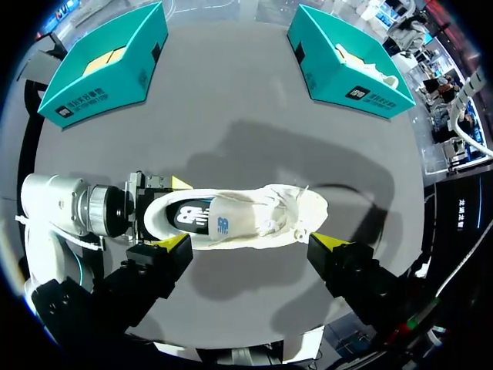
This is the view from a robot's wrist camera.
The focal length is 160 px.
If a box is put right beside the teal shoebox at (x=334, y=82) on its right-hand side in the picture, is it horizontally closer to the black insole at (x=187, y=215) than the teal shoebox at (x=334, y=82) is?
No

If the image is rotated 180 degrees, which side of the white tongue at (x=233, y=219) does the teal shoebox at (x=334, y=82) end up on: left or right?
Left

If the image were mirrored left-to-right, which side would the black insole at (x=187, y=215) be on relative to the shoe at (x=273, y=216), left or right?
Right

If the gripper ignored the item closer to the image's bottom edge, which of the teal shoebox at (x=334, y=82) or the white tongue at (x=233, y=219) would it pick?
The teal shoebox

